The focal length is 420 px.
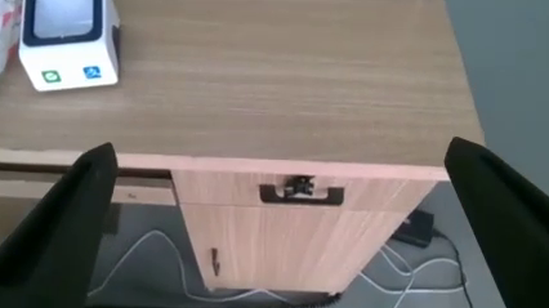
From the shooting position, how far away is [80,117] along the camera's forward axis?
16.76 inches

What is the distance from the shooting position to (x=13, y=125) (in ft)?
1.358

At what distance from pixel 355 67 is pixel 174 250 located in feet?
2.346

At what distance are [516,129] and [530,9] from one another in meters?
0.626

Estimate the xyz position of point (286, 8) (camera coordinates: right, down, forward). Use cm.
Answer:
(1.4, -18.2, 54.1)

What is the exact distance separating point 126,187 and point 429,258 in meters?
0.874

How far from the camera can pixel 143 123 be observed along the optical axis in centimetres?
43.0

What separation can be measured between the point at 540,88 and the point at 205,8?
1367mm

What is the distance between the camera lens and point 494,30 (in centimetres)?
163.1

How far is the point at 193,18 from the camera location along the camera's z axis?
517 millimetres

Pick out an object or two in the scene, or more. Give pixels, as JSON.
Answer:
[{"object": "scanner", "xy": [66, 34]}]

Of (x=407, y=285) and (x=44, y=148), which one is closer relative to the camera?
(x=44, y=148)

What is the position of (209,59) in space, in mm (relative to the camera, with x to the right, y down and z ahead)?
(-75, -107, 484)

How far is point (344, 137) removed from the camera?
44.5cm

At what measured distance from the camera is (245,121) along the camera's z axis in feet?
1.453

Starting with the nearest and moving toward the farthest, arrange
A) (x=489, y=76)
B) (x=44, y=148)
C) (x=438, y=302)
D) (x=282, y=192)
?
(x=44, y=148) → (x=282, y=192) → (x=438, y=302) → (x=489, y=76)

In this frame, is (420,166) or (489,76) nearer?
(420,166)

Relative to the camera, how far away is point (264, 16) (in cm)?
52.9
